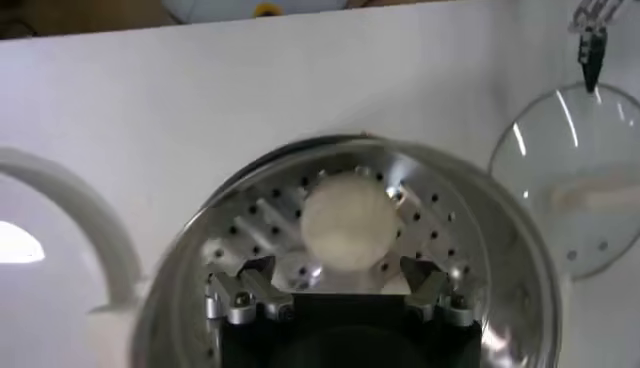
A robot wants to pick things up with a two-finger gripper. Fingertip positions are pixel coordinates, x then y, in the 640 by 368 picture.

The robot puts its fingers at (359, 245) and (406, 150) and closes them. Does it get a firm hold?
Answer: No

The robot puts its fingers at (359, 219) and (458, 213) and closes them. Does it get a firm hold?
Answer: No

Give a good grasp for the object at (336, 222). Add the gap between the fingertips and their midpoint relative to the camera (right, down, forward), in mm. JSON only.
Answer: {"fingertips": [[325, 268], [374, 175]], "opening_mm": 85, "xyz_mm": [20, 29, 260]}

